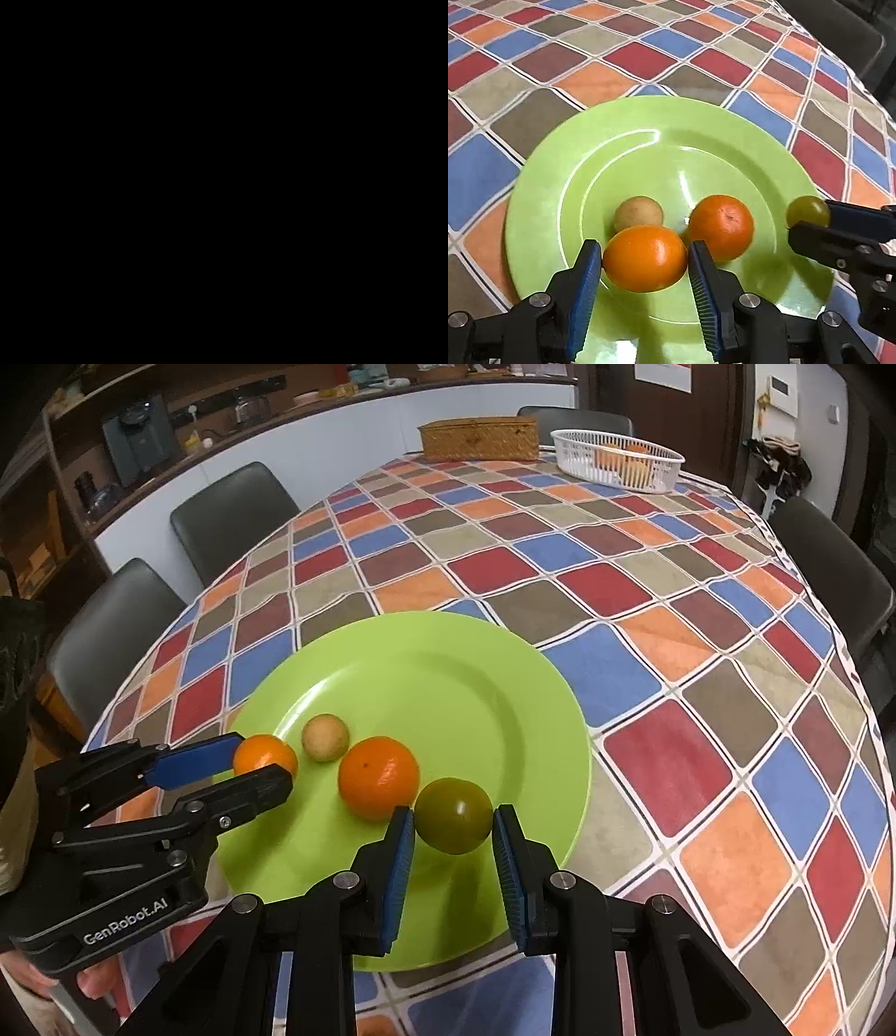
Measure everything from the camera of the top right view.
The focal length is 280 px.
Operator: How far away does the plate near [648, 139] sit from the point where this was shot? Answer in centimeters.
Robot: 21.8 centimeters
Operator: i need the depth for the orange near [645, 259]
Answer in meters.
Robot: 0.111 meters
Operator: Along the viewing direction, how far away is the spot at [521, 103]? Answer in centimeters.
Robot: 22.8 centimeters
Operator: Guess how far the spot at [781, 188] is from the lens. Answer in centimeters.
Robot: 21.0 centimeters
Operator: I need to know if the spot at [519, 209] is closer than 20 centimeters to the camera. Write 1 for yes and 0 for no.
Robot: 1
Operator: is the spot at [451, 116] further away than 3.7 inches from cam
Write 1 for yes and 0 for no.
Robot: 1
